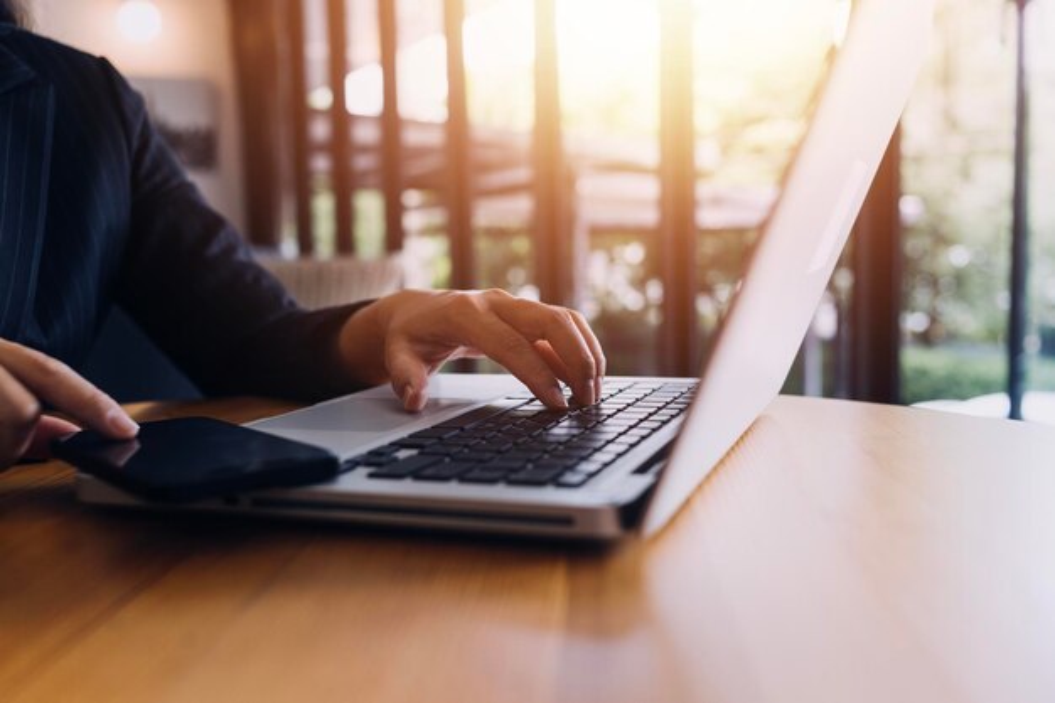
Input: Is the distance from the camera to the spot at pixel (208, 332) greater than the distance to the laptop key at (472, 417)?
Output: yes
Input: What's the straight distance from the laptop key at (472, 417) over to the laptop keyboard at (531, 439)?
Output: Around 8.6cm, point to point.
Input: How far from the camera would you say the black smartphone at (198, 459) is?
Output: 66.1cm from the camera.
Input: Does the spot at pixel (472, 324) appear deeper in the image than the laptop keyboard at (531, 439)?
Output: yes
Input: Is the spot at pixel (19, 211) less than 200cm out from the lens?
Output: yes
